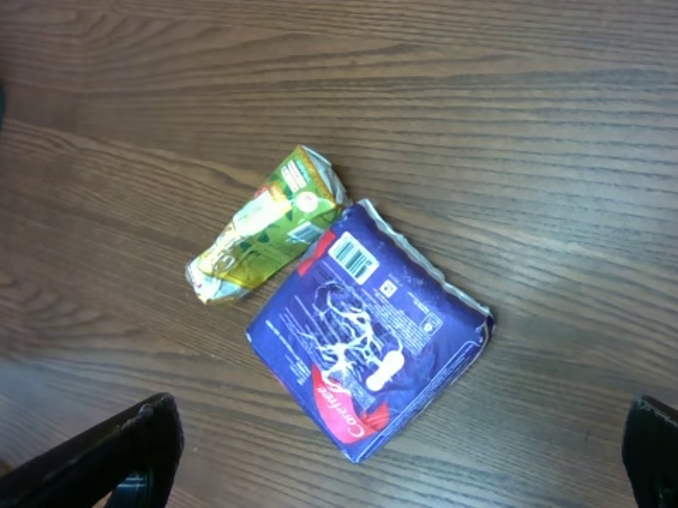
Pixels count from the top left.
Prompt: From the fingertips, how far forward (along the gripper axis) is the purple packet?
Response: 6.5 inches.

Prompt: Along the gripper's pointing direction, how far is the fingertip plane from the barcode at [349, 253]?
Response: 7.6 inches.

Prompt: Is the gripper currently to the right of the purple packet, so that it must move left? Return a boolean.
Response: True

Prompt: For alignment with the barcode at [349, 253], is a left correction of the hand required? Return a boolean.
Response: True

